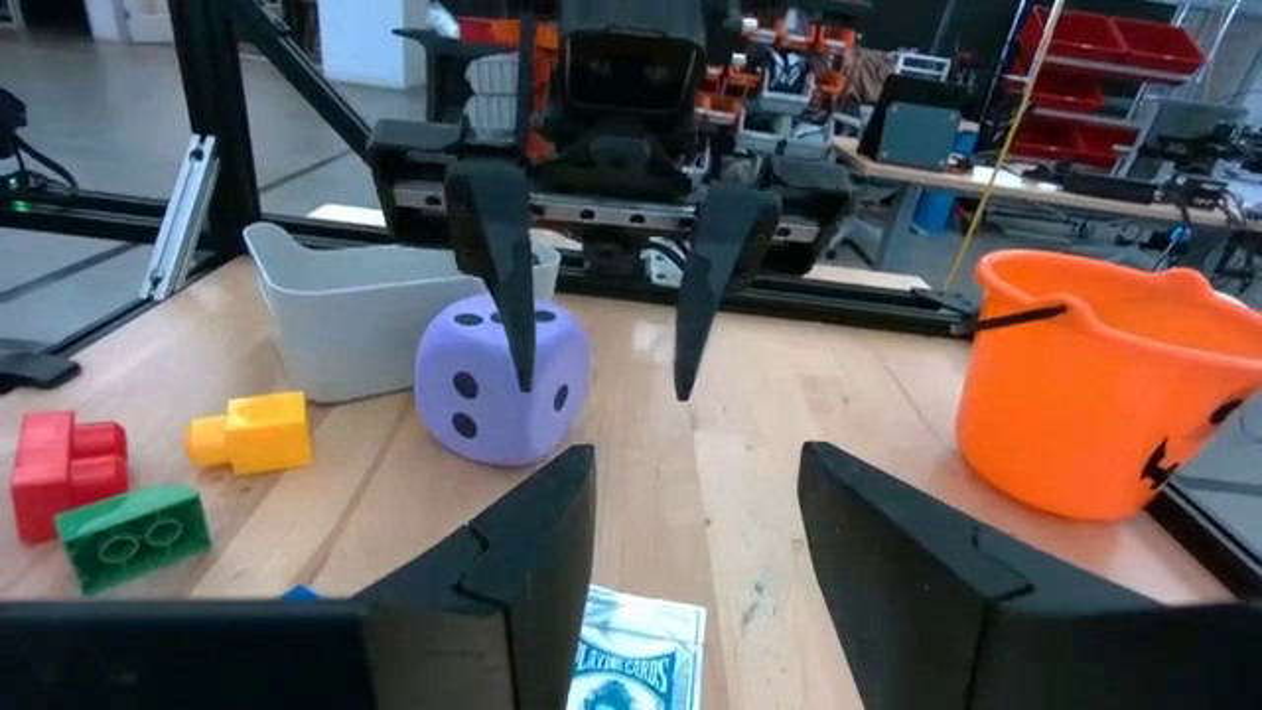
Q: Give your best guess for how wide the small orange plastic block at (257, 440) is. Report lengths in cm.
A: ~4.1 centimeters
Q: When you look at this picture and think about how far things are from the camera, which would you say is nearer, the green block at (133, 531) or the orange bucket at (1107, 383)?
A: The green block
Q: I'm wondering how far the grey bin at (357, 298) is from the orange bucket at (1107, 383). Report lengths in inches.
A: ~16.6 inches
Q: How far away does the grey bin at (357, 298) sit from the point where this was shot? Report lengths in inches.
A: ~14.9 inches
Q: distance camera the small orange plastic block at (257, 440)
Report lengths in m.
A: ~0.336 meters
